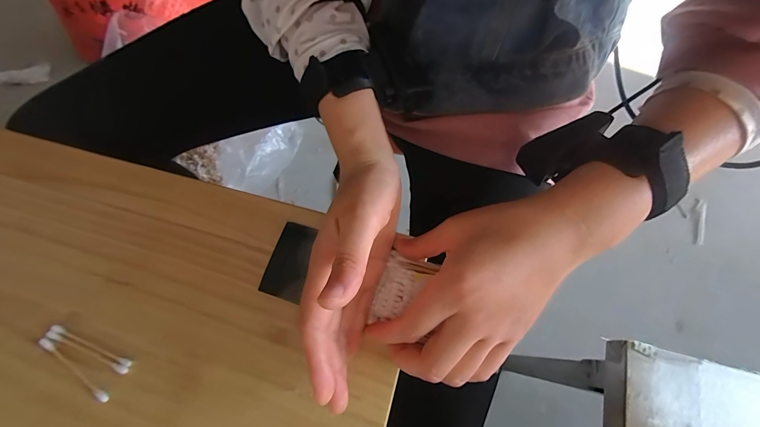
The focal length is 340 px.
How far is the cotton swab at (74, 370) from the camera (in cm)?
24.7
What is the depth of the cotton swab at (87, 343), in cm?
25.3
